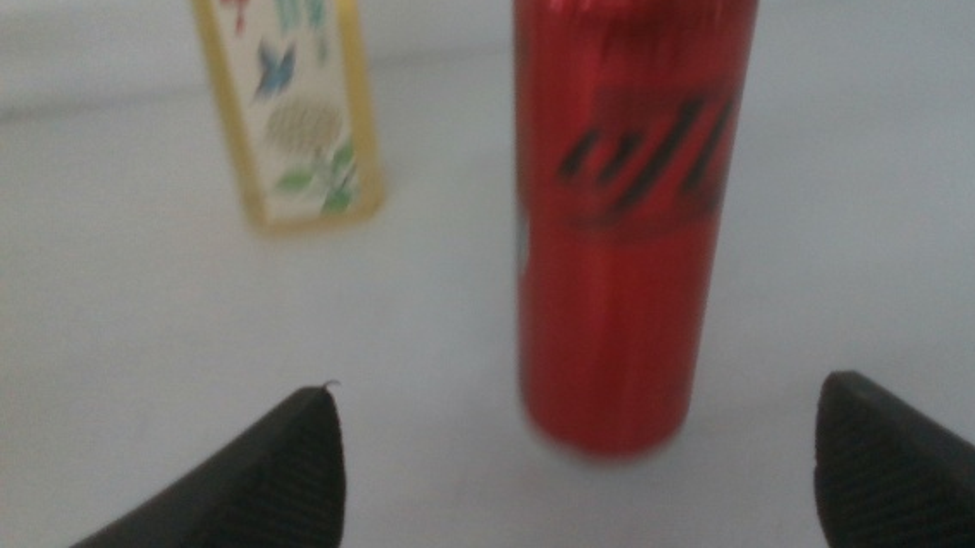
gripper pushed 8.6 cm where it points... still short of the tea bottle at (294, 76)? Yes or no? yes
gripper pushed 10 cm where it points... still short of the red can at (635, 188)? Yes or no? no
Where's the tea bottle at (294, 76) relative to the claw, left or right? left
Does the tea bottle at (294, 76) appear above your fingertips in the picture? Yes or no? yes
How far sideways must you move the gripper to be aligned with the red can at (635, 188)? 1.5 cm right
